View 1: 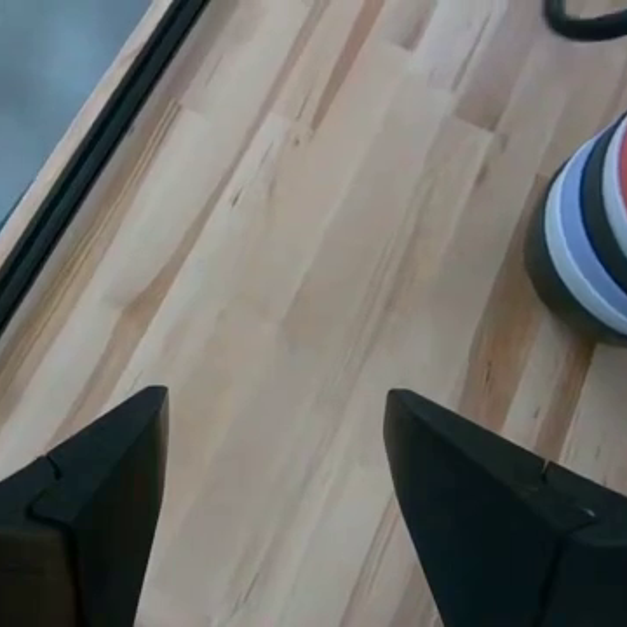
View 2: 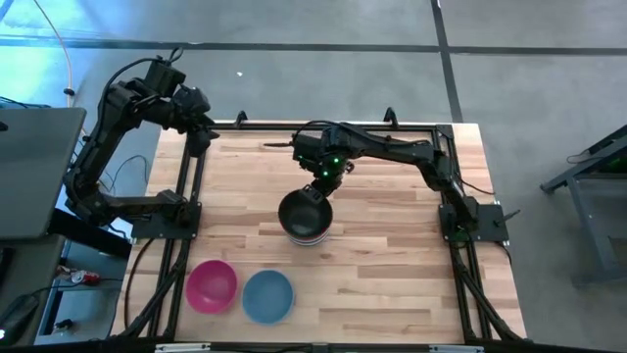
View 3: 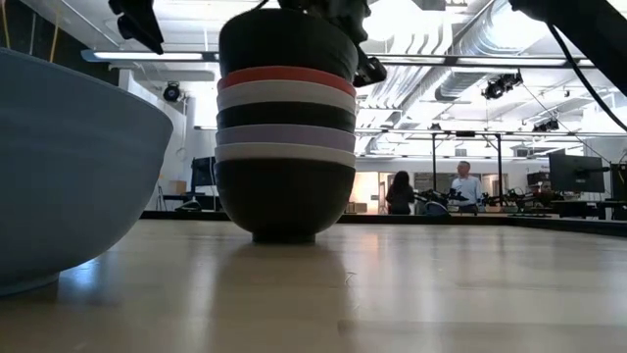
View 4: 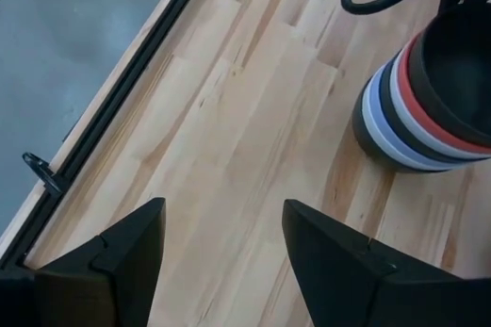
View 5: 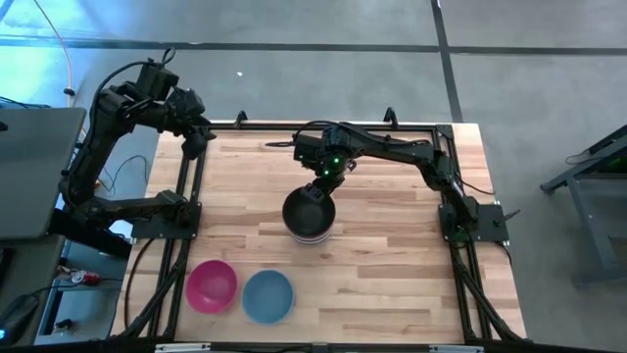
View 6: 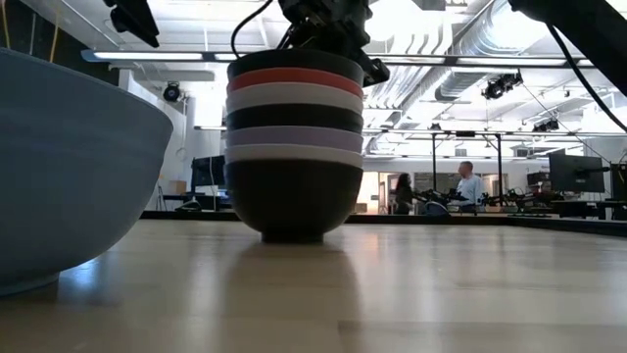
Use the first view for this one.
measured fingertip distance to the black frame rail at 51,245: 0.37 meters
